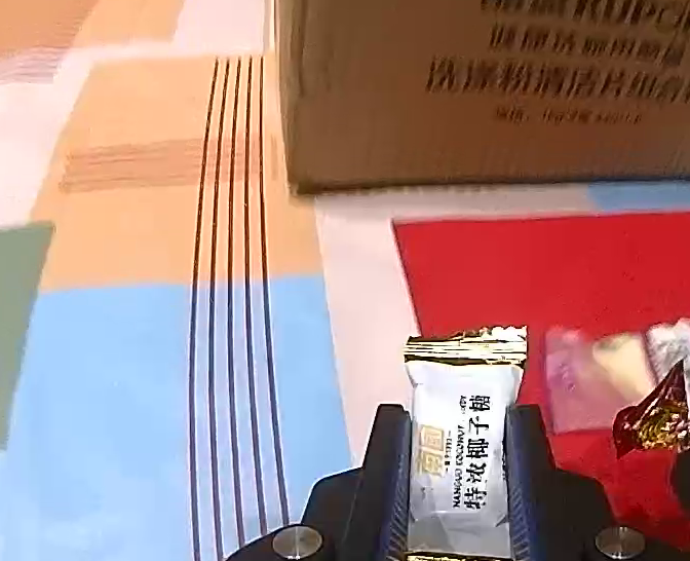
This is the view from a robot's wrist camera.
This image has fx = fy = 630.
Camera-to-spot at pixel (574, 526) range? Round it.
Answer:
I'd say 8 cm.
What distance separates the spot at pixel (342, 160) from the camera? Round it.
Answer:
Around 25 cm.
What depth does the camera see the spot at pixel (146, 251) at? Round it.
Answer:
Depth: 24 cm.
Of the spot at pixel (377, 88) and the spot at pixel (165, 65), which is a longer way from the camera?
Answer:
My answer is the spot at pixel (165, 65).
Say the depth of the spot at pixel (474, 181). Round it.
Answer:
Roughly 28 cm from the viewpoint.
How much distance separates the camera from the spot at pixel (259, 328)? Round it.
Answer:
The camera is 22 cm from the spot at pixel (259, 328).
